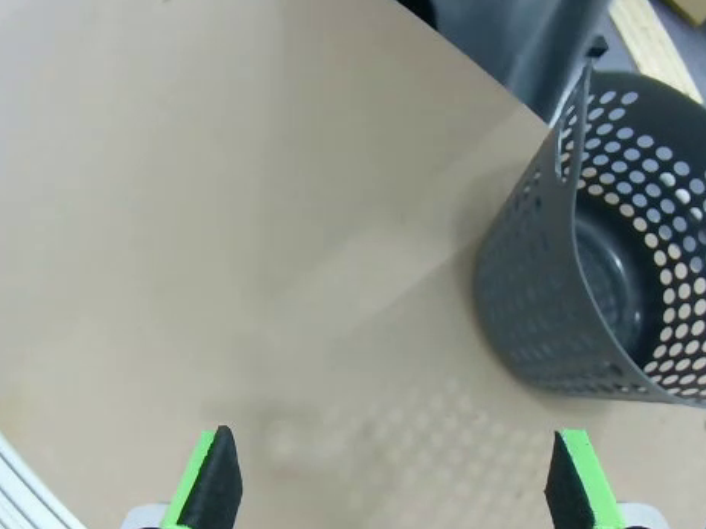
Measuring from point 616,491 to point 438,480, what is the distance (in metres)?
0.186

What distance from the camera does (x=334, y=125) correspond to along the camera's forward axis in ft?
1.686

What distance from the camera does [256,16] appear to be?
540 millimetres

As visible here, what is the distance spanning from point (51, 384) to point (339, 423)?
242mm

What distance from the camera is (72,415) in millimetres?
396

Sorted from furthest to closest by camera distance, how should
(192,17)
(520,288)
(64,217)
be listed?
(192,17) > (64,217) > (520,288)

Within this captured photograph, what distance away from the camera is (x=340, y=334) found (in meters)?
0.455

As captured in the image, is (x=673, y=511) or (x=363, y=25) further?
(x=363, y=25)

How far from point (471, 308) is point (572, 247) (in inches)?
7.79

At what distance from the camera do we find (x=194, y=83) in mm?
503

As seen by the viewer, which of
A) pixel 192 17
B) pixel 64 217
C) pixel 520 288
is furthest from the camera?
pixel 192 17

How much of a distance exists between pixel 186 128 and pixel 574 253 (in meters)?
0.360

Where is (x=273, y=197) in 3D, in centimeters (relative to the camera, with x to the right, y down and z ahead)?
(-7.0, -5.9, 48.1)

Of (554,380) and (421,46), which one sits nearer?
(554,380)

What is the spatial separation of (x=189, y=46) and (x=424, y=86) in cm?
24.4

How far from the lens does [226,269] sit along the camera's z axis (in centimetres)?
45.5

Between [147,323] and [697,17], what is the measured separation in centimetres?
247.7

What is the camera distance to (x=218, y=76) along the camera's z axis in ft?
1.672

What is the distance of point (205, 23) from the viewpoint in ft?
1.729

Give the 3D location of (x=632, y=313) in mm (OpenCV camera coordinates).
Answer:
(273, 46, 492)

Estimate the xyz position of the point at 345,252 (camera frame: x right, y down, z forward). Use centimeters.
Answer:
(-0.7, -1.1, 47.7)

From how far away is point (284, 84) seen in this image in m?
0.519
